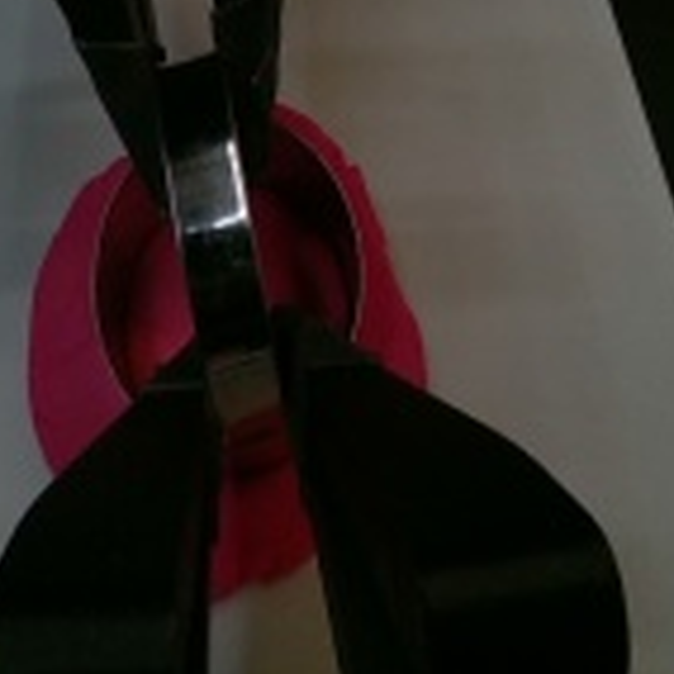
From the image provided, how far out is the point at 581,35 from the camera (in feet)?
0.833

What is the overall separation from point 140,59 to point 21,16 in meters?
0.120

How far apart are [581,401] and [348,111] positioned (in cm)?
9.3

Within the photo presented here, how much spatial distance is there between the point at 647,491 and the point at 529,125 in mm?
90

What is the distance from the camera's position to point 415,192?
0.749 feet

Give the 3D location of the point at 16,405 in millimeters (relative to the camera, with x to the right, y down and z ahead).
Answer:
(-86, 14, 192)

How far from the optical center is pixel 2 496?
0.184 meters

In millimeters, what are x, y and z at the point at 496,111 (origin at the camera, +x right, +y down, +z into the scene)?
(50, -54, 242)

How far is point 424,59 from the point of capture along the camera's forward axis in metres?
0.245

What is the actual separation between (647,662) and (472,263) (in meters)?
0.088

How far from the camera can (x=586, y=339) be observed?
0.719 feet

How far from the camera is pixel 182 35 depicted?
0.773ft

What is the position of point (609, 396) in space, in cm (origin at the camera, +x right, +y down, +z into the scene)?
(7.4, 1.2, 21.4)

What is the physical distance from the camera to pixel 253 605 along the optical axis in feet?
0.585

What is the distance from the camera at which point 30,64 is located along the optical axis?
0.226 metres

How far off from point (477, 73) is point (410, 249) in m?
0.057

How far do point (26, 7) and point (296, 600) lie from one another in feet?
0.550

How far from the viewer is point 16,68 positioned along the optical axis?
0.737 ft
